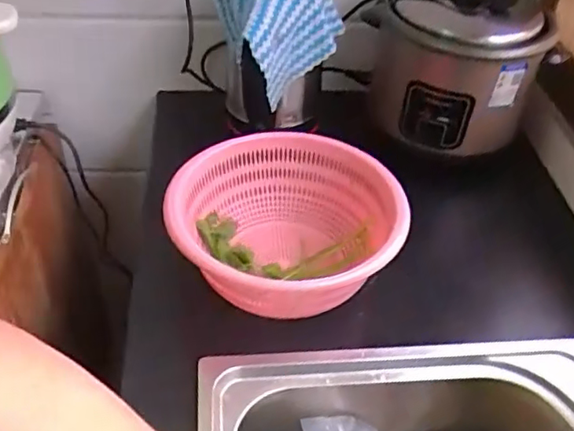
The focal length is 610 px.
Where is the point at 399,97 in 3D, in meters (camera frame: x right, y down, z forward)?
(0.168, -0.177, 0.909)

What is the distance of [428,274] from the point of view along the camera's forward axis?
109.4 centimetres

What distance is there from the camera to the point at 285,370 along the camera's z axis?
2.088ft

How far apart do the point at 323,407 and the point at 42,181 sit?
59.7 cm

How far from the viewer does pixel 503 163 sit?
0.94 meters

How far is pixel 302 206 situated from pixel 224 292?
205mm

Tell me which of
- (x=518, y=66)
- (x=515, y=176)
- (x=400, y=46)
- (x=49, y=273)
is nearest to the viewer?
(x=518, y=66)

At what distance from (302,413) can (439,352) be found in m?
0.16

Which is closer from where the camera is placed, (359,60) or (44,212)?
(359,60)

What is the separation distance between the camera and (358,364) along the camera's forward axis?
643 millimetres

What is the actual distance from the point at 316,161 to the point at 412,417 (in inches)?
12.47

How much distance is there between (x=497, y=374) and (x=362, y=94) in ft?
1.67

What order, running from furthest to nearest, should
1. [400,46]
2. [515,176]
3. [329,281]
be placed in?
[515,176] > [400,46] > [329,281]

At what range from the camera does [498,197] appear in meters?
1.00

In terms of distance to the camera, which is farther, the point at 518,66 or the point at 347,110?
the point at 347,110

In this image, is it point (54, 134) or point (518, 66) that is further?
point (54, 134)

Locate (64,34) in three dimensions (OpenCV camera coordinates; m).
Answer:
(-0.319, -0.259, 0.873)

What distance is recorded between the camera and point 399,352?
0.65 m

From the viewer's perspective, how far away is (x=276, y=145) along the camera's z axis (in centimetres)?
73.8

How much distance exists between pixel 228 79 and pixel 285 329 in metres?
0.49

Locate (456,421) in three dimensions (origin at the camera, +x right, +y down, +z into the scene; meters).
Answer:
(0.192, 0.233, 0.690)

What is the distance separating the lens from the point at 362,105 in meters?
1.00

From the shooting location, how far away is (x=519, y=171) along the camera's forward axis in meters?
0.96
